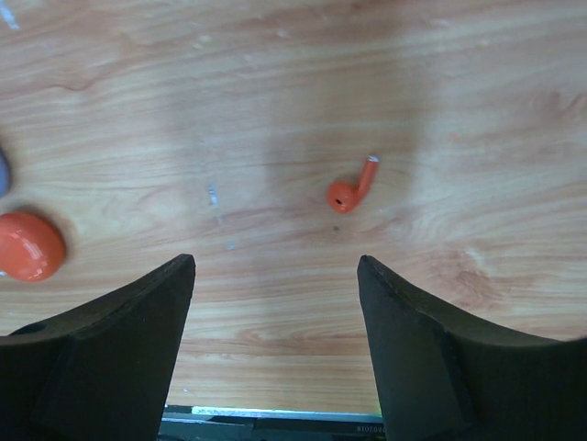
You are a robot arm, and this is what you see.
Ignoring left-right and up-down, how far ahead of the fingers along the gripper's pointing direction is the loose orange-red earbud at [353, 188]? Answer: 4.6 cm
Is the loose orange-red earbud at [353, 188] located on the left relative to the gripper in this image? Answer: nope
